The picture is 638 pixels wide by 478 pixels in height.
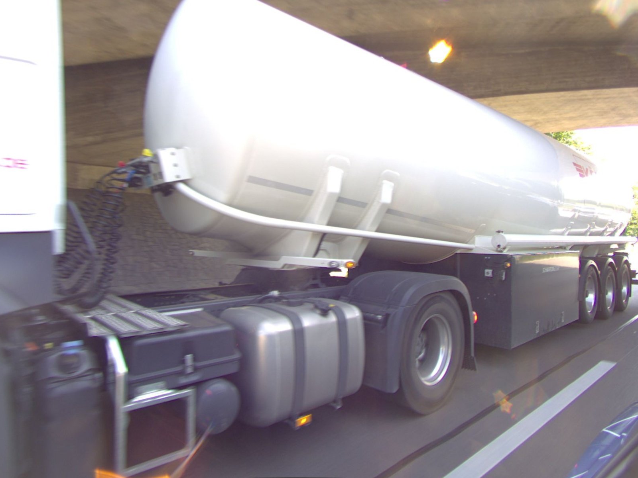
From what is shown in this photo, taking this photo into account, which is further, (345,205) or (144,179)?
(345,205)

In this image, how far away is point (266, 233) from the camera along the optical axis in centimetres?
346

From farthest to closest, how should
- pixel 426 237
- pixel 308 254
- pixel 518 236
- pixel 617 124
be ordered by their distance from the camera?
pixel 617 124 → pixel 518 236 → pixel 426 237 → pixel 308 254

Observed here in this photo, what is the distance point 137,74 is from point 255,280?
346cm

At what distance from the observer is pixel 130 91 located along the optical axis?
1805mm

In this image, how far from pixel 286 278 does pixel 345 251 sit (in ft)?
3.78

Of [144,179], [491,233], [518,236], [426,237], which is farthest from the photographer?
[491,233]

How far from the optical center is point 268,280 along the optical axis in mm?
4933

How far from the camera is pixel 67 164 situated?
1635mm

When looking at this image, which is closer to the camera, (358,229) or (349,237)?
(358,229)

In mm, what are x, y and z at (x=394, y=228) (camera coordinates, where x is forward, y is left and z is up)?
(3890, -726, 104)

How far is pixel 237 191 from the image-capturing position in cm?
316

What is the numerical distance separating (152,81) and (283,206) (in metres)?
1.47

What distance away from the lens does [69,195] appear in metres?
1.65

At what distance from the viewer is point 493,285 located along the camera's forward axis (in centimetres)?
489

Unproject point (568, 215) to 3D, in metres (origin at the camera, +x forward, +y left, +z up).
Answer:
(6.17, -3.74, 0.35)

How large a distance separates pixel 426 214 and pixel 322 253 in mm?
1159

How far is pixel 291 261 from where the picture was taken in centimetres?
381

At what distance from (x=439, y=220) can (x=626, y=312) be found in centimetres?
651

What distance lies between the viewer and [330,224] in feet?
10.7

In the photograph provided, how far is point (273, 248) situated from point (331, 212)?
109 centimetres

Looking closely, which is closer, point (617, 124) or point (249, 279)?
point (249, 279)

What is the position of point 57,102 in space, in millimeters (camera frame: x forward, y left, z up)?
(1597, 1097, 549)
